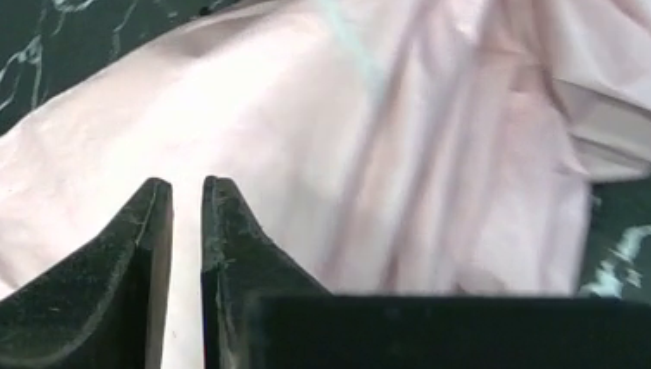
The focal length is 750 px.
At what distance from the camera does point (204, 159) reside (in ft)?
0.623

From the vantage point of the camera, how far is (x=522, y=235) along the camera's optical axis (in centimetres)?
24.2

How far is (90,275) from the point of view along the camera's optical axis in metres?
0.091

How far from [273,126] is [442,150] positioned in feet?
0.175

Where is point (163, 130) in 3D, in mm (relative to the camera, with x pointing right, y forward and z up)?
(-43, 194, 14)

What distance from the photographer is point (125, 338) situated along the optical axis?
9.3cm

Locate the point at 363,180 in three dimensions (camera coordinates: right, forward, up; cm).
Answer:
(0.9, 20.4, 0.2)

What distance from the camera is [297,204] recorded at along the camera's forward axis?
193 millimetres

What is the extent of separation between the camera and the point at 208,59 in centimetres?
19.8

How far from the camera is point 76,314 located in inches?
3.09

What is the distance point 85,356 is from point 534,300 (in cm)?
4.3

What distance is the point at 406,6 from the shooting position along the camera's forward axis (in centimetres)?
20.3

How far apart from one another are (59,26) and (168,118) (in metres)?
0.201

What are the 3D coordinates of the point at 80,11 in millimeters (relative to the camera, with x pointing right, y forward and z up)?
(-123, 356, 86)

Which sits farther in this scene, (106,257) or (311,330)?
(106,257)

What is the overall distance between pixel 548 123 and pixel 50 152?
0.154m

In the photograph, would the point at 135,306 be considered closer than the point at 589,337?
No

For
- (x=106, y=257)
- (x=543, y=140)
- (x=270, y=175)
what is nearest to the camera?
(x=106, y=257)

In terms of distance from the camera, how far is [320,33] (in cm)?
19.6

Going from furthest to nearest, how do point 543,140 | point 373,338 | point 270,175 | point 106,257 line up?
1. point 543,140
2. point 270,175
3. point 106,257
4. point 373,338

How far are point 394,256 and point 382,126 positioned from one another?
0.118 feet

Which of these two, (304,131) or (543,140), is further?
(543,140)
